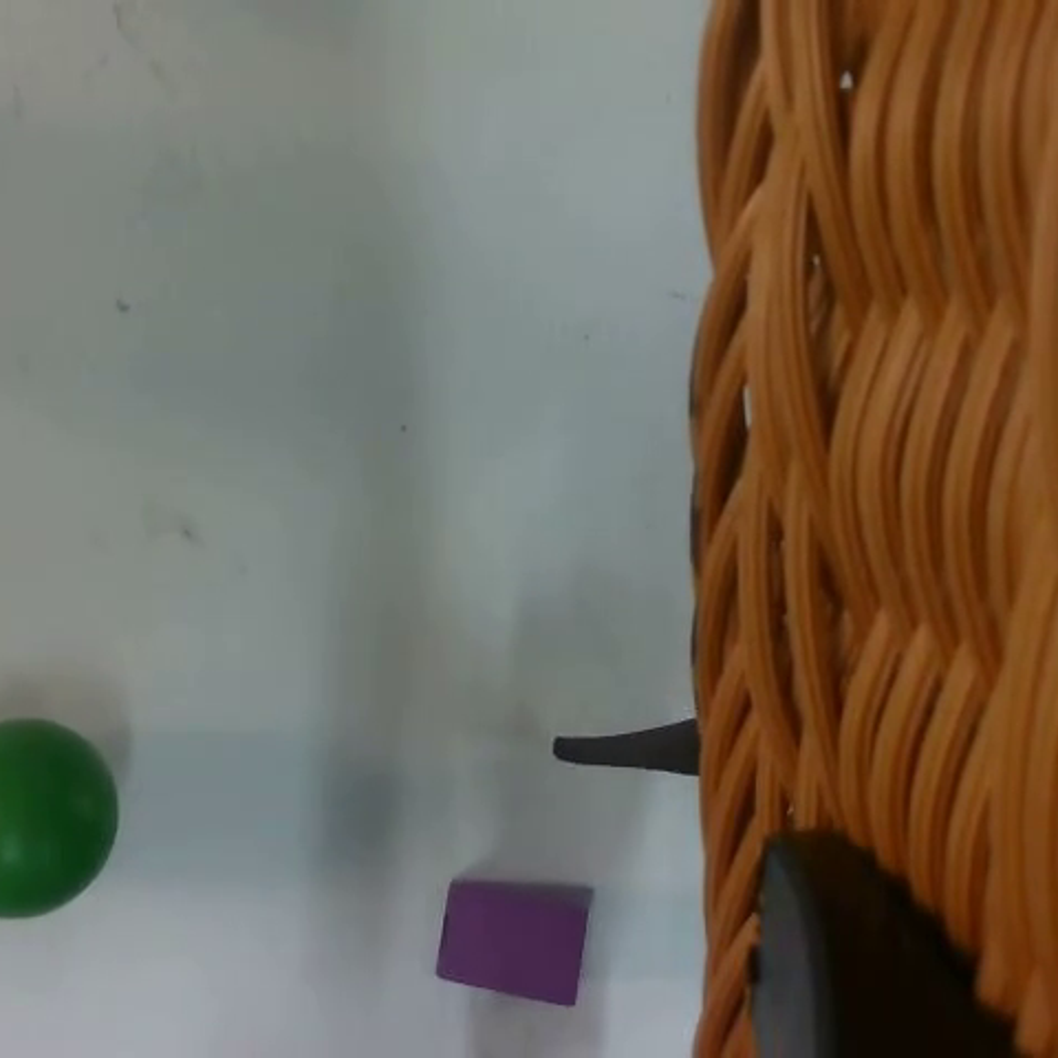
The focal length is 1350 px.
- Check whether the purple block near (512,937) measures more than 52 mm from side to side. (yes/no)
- no
